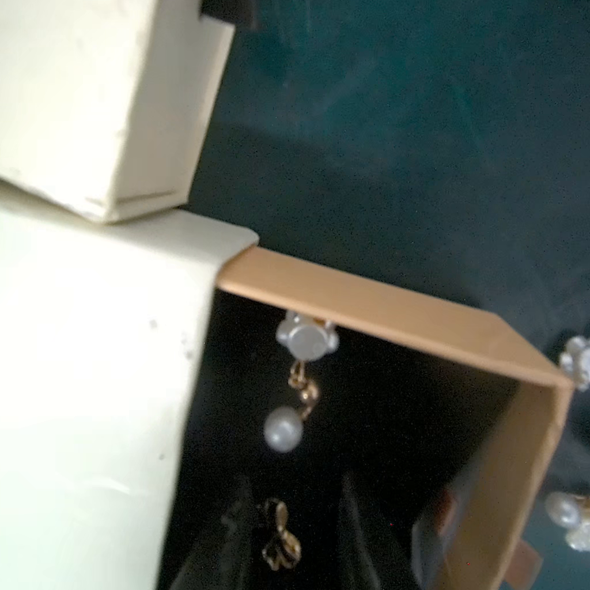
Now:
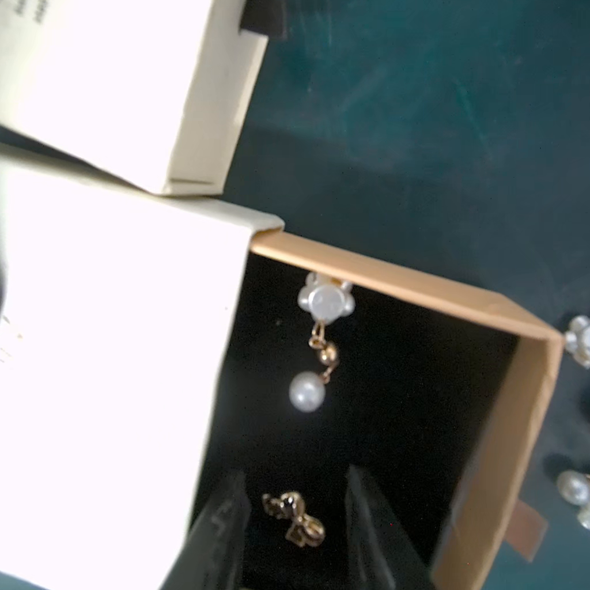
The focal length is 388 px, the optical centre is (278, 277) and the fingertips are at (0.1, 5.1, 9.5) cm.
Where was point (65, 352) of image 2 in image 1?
[2, 402]
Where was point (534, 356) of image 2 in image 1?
[540, 403]
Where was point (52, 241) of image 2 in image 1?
out of view
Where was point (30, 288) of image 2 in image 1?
out of view
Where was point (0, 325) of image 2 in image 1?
out of view
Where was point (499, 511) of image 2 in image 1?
[498, 559]
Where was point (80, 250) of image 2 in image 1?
[11, 287]
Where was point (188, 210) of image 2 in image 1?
[139, 243]
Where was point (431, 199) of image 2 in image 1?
[421, 211]
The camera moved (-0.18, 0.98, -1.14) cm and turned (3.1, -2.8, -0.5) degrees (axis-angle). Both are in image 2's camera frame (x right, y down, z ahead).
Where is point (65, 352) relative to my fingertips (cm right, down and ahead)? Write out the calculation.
Match in image 1: (2, 402)
Lens distortion: small
Without the rotation = (2, 402) rotated by (-3.1, 2.8, 0.5) degrees = (24, 419)
Disparity in y = 419 - 352 = 67 px
Pixels from centre = 419 - 277 = 142 px
Depth = (focal length * move down - pixels from centre * move ahead) / disparity = (388 * 0.98 - 142 * (-1.14)) / 67 = (380.24 - (-161.88)) / 67 = 542.12 / 67 = 8.1 cm
Right of the camera = (x - centre x) * depth / focal length = (65 - 278) * 8.1 / 388 = -4.4 cm
Down from the camera = (y - centre y) * depth / focal length = (352 - 277) * 8.1 / 388 = 1.6 cm
From the fingertips = (right, down, depth) - fingertips = (-4.4, 1.6, 8.1) - (0.1, 5.1, 9.5) = (-4.5, -3.5, -1.4) cm
Between the fingers? no
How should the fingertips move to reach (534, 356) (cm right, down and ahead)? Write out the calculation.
Match in image 1: (540, 403)
Lens distortion: small
Without the rotation = (540, 403) rotated by (-3.1, 2.8, 0.5) degrees = (573, 434)
Disparity in y = 434 - 356 = 78 px
Pixels from centre = 434 - 277 = 157 px
Depth = (focal length * move down - pixels from centre * move ahead) / disparity = (388 * 0.98 - 157 * (-1.14)) / 78 = (380.24 - (-178.98)) / 78 = 559.22 / 78 = 7.2 cm
Right of the camera = (x - centre x) * depth / focal length = (534 - 278) * 7.2 / 388 = 4.8 cm
Down from the camera = (y - centre y) * depth / focal length = (356 - 277) * 7.2 / 388 = 1.5 cm
From the fingertips = (right, down, depth) - fingertips = (4.8, 1.5, 7.2) - (0.1, 5.1, 9.5) = (4.7, -3.6, -2.3) cm
Between the fingers? no
